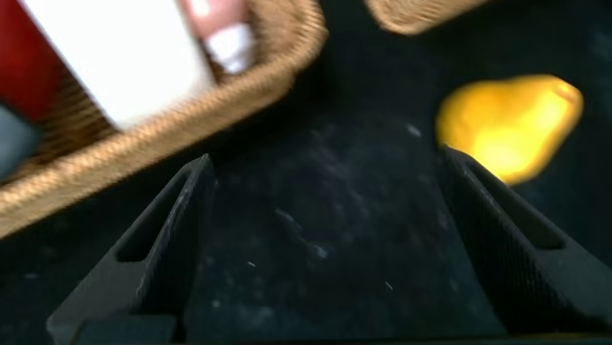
So how far away from us is the spot at pixel (268, 214) in this picture? Measure in centimeters.
Answer:
21.2 cm
So how far away from us is the spot at pixel (302, 268) in this picture? Measure in centimeters.
Answer:
21.6 cm
So how far away from us is the spot at pixel (317, 284) in this picture? Measure in centimeters.
Answer:
21.8 cm
So how far away from us is the spot at pixel (285, 143) in this picture? Measure in centimeters.
Answer:
21.7 cm
